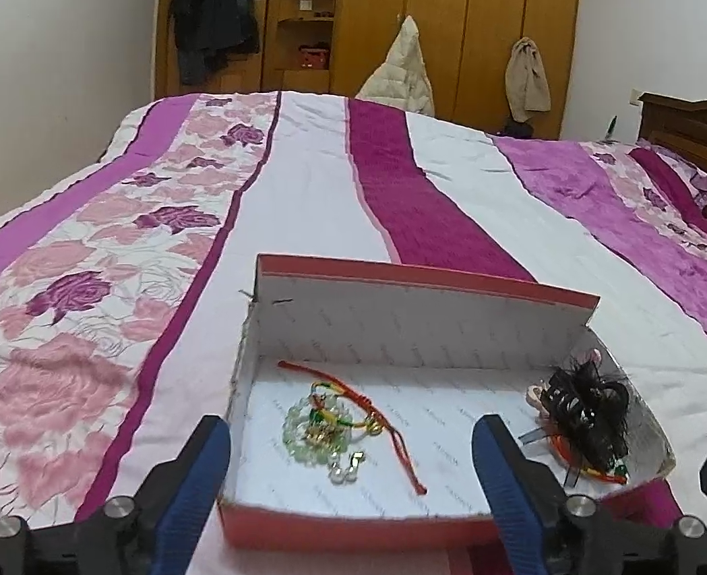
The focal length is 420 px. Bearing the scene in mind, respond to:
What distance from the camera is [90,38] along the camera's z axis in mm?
1708

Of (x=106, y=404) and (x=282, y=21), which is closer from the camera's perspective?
(x=106, y=404)

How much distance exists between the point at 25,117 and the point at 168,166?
137.2 cm

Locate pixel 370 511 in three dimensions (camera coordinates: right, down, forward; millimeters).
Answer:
(10, 123, 204)

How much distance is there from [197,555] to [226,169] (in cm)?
77.0

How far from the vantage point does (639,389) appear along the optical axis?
31.4 cm

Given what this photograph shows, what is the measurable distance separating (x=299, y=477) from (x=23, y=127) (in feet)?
6.799

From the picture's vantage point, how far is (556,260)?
1.879 feet

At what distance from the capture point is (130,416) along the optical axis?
0.240 m

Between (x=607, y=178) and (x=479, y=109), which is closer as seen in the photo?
(x=607, y=178)

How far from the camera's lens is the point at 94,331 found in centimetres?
29.2

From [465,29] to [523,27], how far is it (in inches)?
16.28

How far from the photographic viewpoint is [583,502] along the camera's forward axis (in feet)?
0.223

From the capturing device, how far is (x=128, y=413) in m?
0.242

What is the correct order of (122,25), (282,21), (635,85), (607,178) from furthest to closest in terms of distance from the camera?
(282,21), (122,25), (635,85), (607,178)

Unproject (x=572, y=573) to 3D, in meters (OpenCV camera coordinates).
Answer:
(0.039, 0.049, 0.053)

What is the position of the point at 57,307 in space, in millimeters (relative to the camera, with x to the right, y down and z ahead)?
(-276, 13, 316)

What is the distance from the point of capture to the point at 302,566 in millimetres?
171

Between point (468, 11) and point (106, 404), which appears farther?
point (468, 11)

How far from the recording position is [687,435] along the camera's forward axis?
26.3 centimetres

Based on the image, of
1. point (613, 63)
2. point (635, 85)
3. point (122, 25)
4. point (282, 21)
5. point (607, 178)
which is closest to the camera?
point (607, 178)

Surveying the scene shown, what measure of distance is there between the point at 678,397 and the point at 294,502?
370 mm

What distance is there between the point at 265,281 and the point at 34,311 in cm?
24.4
